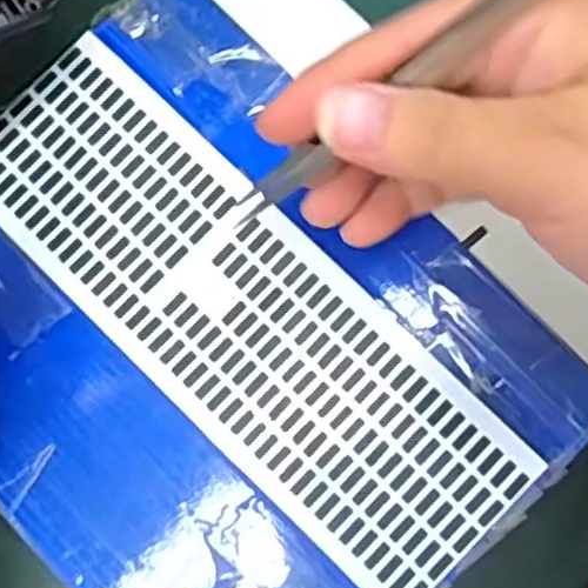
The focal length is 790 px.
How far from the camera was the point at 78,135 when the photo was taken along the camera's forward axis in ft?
0.862

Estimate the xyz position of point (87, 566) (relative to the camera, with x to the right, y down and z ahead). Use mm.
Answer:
(-62, 83, 248)

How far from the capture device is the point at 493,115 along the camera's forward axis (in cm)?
16.3

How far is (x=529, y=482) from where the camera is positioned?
23.4 cm

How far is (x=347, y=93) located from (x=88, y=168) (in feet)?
0.393

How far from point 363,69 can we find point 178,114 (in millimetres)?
97

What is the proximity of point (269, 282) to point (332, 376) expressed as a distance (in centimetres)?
3.6

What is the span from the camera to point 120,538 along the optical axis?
249 mm

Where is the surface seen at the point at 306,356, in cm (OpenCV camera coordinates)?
(0.4, 2.0, 24.7)

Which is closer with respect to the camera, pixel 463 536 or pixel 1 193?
pixel 463 536

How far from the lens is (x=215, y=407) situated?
0.247 meters

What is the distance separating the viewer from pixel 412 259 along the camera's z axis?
24.9 centimetres

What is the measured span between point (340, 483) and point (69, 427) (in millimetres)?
86

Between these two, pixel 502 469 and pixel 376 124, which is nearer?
pixel 376 124

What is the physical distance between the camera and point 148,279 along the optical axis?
0.838 feet

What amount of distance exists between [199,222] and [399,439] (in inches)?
3.65

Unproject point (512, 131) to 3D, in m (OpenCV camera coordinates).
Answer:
(0.045, -0.034, 0.161)

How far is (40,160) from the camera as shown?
0.864ft

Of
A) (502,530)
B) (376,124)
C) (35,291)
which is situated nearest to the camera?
(376,124)

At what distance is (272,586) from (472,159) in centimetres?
14.5

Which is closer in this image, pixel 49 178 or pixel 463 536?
pixel 463 536

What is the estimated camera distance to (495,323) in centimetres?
24.6

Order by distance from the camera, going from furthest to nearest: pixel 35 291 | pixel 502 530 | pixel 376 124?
pixel 35 291 > pixel 502 530 > pixel 376 124
